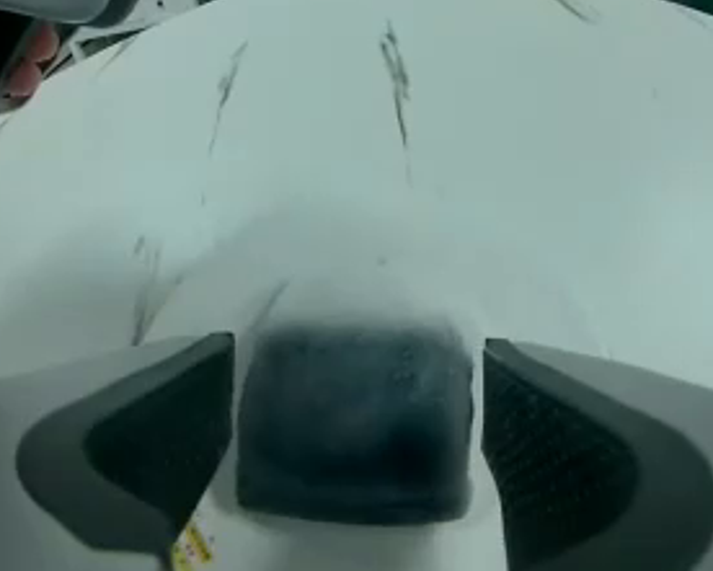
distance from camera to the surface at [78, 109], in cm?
approx. 27.1 cm
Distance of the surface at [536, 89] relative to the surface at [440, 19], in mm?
approx. 131 mm
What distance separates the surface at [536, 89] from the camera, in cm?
approx. 22.7 cm
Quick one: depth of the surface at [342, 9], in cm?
approx. 31.8 cm
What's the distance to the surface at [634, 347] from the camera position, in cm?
approx. 14.8 cm
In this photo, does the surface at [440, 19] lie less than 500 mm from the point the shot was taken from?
yes
